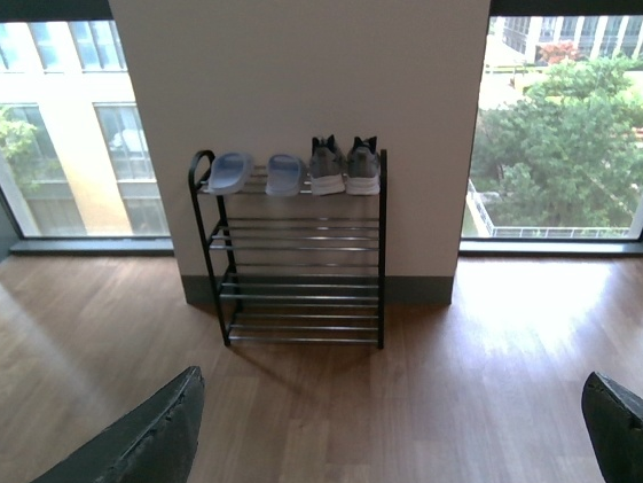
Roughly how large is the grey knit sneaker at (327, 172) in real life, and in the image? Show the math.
Physical size ~ 14.1 cm
Edges: (327, 139), (327, 193)
Size in the image = 193 - 139 = 54 px
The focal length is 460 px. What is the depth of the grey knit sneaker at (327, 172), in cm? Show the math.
Distance from the camera = focal length * physical size / size in the image = 460 * 14.1 / 54 = 120.1 cm
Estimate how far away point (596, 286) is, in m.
1.545
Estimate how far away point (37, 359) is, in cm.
125.7
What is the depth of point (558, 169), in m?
1.664
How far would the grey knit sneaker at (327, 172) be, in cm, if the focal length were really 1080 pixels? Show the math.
Distance from the camera = focal length * physical size / size in the image = 1080 * 14.1 / 54 = 282.0 cm
